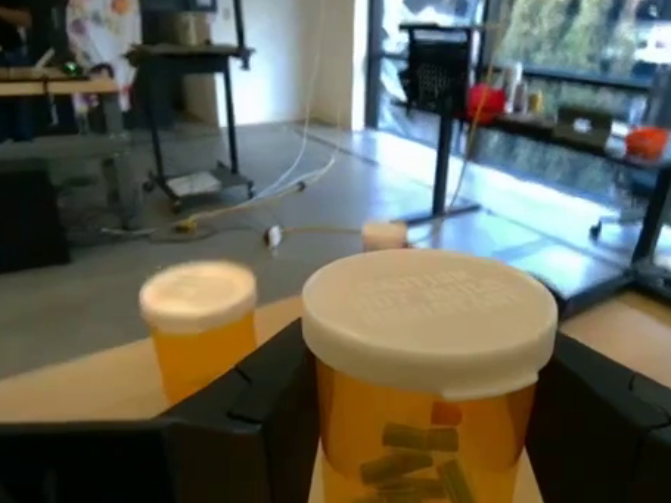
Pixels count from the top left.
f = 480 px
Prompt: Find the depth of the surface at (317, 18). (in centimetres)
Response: That's 369.2 centimetres.

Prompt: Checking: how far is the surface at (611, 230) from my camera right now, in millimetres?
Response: It's about 2425 millimetres away.

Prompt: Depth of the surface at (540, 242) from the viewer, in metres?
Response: Looks like 2.282 metres.

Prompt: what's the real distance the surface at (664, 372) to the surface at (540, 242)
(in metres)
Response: Around 1.933 metres.

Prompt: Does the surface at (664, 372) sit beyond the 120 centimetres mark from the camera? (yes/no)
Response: No.

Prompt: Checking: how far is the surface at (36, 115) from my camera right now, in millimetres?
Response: I'd say 2002 millimetres.

